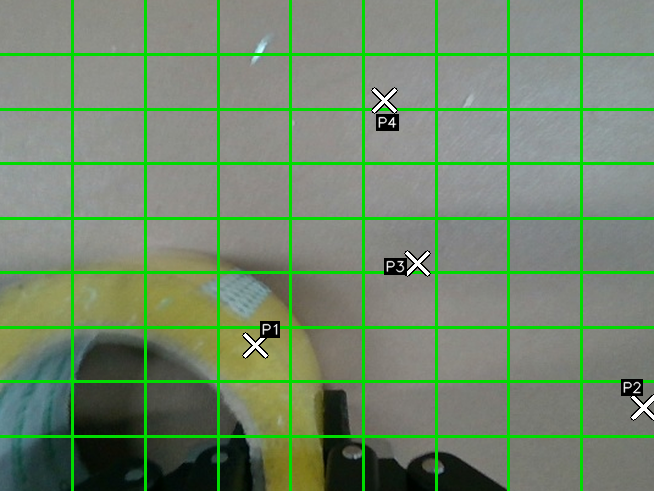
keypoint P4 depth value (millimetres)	153
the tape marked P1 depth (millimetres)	113
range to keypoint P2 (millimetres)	159
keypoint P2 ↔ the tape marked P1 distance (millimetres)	136
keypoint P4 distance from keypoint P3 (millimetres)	54
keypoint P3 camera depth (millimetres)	155
